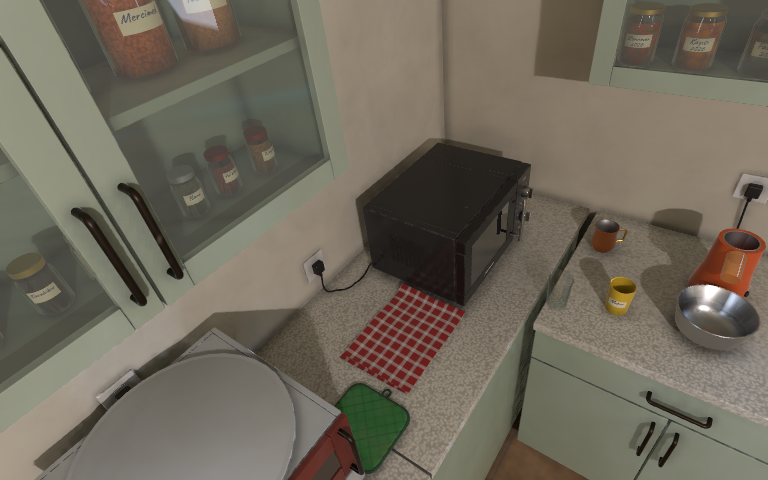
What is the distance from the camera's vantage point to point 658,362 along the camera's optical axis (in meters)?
1.163

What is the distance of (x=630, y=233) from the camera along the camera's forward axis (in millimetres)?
1548

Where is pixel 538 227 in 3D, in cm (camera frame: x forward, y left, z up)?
(162.5, -56.3, 4.6)

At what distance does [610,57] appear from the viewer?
1077 mm

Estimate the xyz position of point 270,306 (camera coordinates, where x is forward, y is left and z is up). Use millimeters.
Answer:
(1328, 338, -198)

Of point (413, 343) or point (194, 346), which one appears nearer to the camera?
point (194, 346)

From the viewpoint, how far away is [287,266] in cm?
133.4

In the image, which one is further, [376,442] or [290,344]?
[290,344]

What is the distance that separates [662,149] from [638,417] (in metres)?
0.823

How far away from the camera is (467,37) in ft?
5.175

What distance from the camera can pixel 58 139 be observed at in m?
0.501

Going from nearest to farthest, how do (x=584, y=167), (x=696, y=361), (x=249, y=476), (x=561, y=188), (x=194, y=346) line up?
(x=249, y=476) → (x=194, y=346) → (x=696, y=361) → (x=584, y=167) → (x=561, y=188)

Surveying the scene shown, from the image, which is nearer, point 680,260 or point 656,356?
point 656,356

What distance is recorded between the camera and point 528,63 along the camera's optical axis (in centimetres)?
150.4

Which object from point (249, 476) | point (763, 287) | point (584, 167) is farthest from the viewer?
point (584, 167)

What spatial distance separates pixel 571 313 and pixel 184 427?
3.446ft

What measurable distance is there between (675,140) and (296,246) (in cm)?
120.6

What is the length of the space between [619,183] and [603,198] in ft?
0.278

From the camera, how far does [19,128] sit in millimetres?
469

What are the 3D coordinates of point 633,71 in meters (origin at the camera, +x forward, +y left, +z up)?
(1.065, -0.596, 0.402)

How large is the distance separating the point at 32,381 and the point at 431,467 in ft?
2.617

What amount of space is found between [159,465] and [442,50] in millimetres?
1536

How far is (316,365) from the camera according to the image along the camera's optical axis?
4.169 feet
